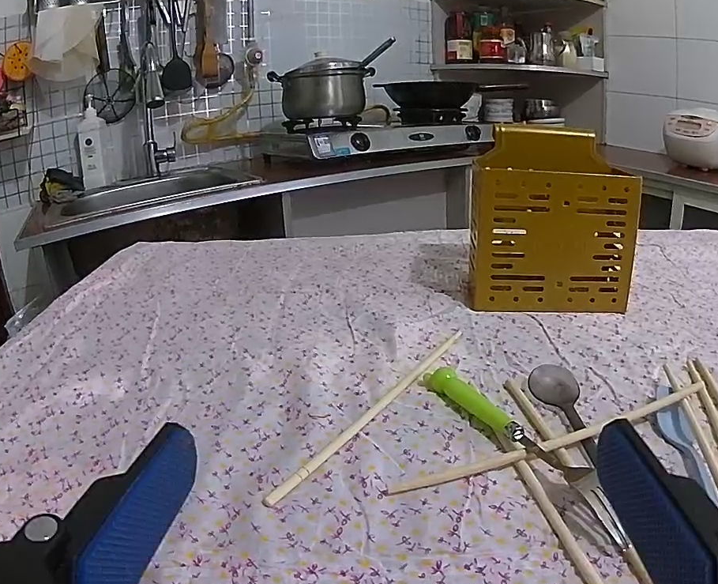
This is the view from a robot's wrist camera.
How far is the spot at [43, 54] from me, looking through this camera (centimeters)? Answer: I'd estimate 100.4 centimeters.
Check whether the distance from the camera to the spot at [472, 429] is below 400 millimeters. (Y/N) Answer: Y
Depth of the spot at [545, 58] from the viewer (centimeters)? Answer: That's 171.5 centimeters.
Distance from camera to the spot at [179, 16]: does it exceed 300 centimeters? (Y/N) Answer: N
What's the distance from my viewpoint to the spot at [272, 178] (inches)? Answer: 45.4 inches, roughly.
